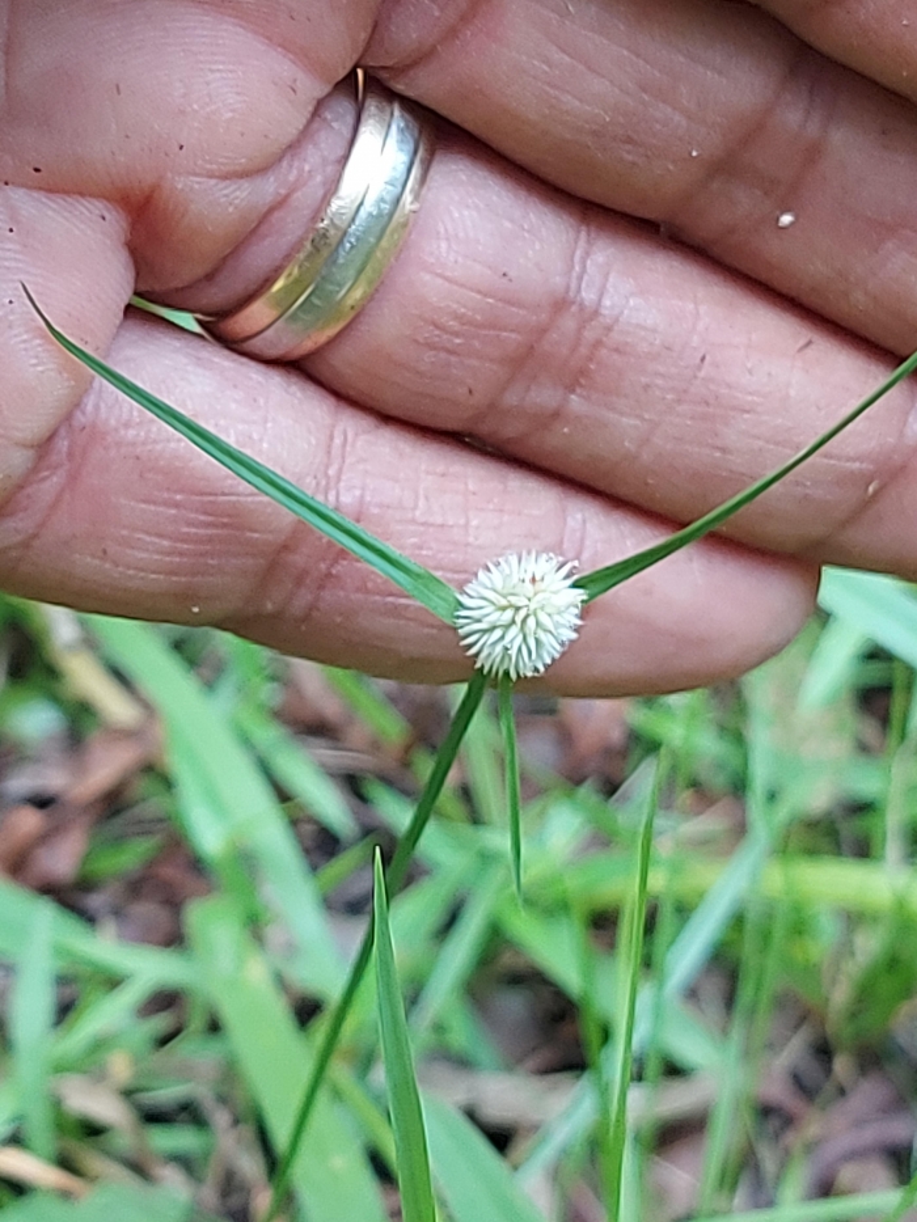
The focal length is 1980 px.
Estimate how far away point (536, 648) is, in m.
0.134
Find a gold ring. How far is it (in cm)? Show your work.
Location: (339, 236)
Opposite edges: (263, 359), (418, 113)
Size in the image = √((418 − 263)² + (359 − 113)²) = 291 px
Physical size ≈ 2.1 cm
Distance = focal length × physical size / size in the image = 1980 × 2.1 / 291 = 14.3 cm
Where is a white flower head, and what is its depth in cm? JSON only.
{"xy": [520, 613], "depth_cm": 13.4}
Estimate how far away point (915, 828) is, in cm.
18.4
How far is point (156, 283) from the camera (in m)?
0.142
